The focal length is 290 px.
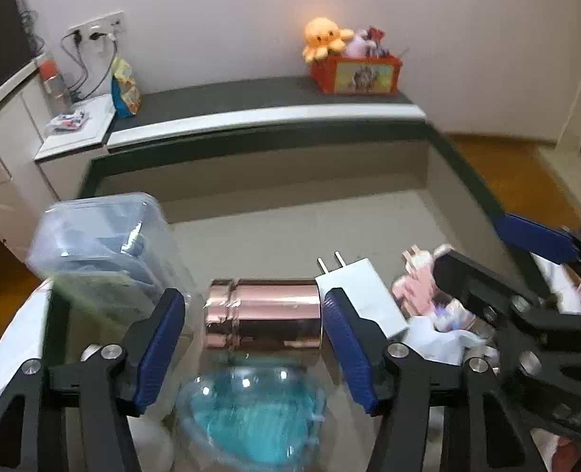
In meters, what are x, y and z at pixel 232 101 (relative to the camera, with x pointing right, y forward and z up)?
(-0.192, 0.923, 0.467)

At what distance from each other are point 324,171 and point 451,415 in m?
0.184

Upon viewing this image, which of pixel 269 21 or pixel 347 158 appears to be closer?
pixel 347 158

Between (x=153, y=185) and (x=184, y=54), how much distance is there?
100.9 centimetres

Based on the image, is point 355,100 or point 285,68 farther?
point 285,68

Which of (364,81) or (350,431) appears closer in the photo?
(350,431)

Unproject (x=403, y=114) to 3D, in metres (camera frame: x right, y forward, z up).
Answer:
(0.422, 0.939, 0.431)

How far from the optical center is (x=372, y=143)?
21.3 centimetres

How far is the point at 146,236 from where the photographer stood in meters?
0.099

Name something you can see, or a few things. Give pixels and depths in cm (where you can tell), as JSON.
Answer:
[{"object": "blue clear dish", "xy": [254, 418]}, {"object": "copper canister", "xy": [263, 320], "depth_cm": 12.0}, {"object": "tray", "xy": [466, 187], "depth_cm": 18.6}, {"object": "white plug adapter", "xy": [362, 291], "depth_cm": 15.2}, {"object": "clear box", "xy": [102, 253]}]

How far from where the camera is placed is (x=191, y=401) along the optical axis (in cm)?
11.3

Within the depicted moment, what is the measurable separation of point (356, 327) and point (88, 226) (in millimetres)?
105

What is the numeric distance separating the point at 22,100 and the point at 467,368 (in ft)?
3.777

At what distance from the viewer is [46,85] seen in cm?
67.3

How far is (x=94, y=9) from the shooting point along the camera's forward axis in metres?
0.621

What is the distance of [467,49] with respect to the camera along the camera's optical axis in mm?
1089

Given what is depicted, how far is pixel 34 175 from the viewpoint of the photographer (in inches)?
26.64

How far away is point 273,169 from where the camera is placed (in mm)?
207
